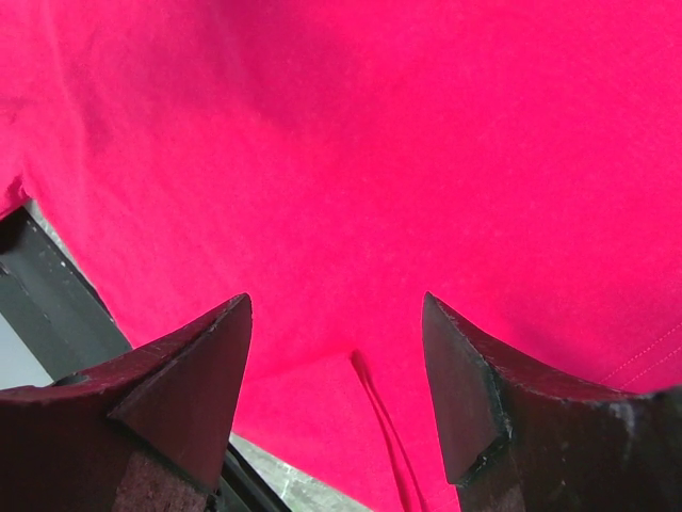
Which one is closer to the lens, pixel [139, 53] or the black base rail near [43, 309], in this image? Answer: Pixel [139, 53]
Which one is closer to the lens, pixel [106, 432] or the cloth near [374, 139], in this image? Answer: Pixel [106, 432]
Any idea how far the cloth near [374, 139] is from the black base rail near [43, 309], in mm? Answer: About 376 millimeters
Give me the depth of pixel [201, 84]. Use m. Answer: About 0.282 meters
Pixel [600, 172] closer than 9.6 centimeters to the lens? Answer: No
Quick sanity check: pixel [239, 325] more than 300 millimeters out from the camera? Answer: No
